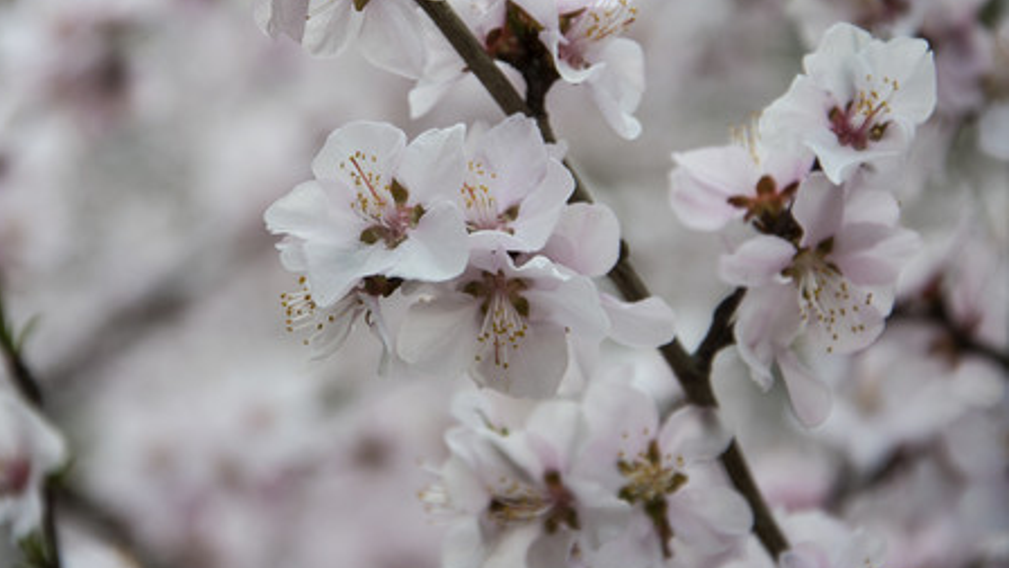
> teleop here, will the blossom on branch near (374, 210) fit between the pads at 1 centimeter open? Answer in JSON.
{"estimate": false}
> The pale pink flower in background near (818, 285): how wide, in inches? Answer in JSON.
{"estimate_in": 1.6}
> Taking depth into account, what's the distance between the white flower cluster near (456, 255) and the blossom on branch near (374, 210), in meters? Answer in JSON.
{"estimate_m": 0.023}
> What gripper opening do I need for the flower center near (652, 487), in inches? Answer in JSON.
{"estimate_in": 0.5}
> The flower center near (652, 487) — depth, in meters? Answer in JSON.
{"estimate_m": 0.324}
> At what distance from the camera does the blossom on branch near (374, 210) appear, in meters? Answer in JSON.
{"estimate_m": 0.306}
